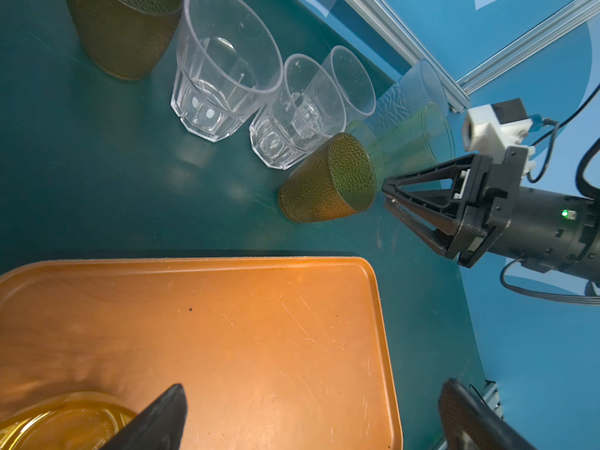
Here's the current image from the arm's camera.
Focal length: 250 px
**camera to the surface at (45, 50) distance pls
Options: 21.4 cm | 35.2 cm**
21.4 cm

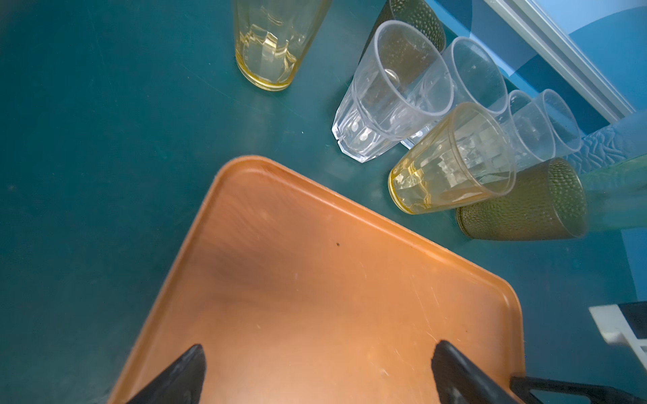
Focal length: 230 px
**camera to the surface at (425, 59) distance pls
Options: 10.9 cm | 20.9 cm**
20.9 cm

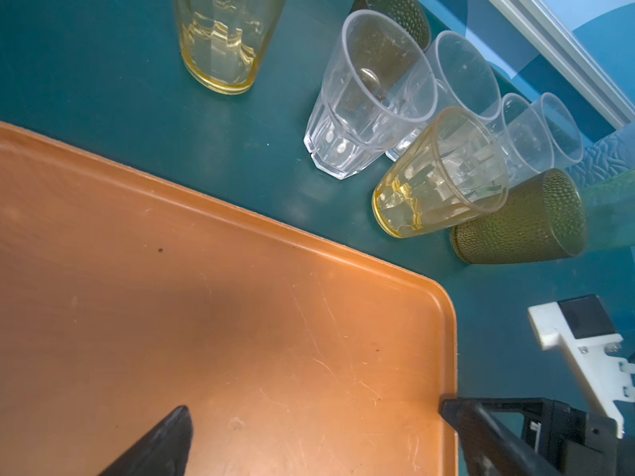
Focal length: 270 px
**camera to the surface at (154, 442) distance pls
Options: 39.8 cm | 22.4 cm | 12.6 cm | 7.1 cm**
7.1 cm

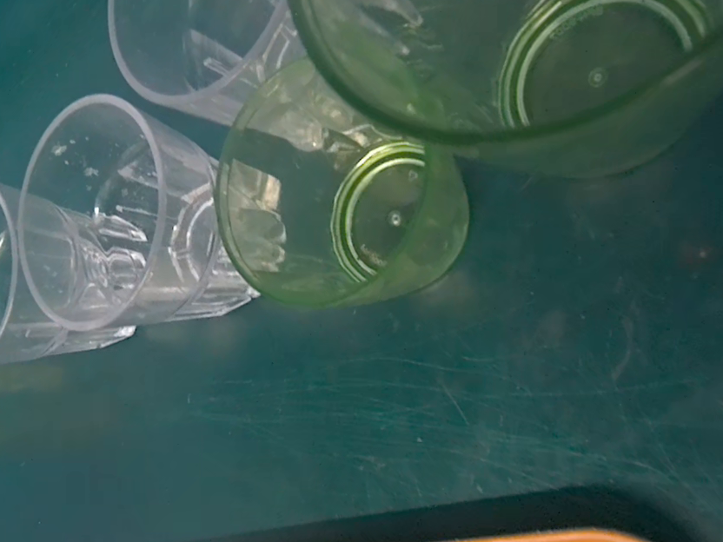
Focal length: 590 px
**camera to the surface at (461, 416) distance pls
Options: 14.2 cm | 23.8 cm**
23.8 cm

